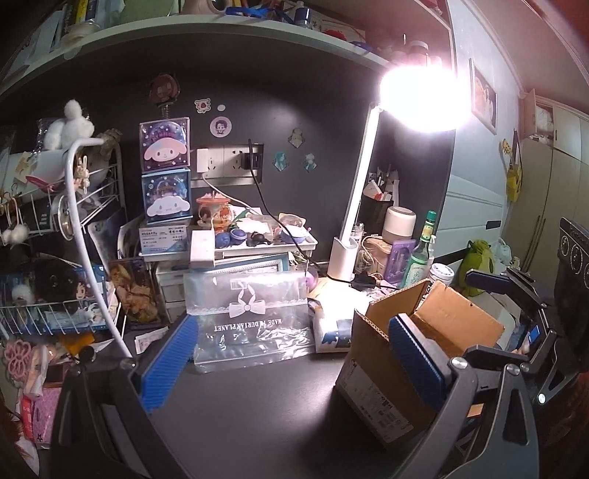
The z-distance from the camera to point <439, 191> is 52 cm.
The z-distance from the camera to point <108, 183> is 35 cm.
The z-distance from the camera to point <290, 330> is 40 cm.
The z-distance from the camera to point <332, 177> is 62 cm.
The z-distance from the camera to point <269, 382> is 31 cm.
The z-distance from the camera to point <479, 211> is 94 cm.
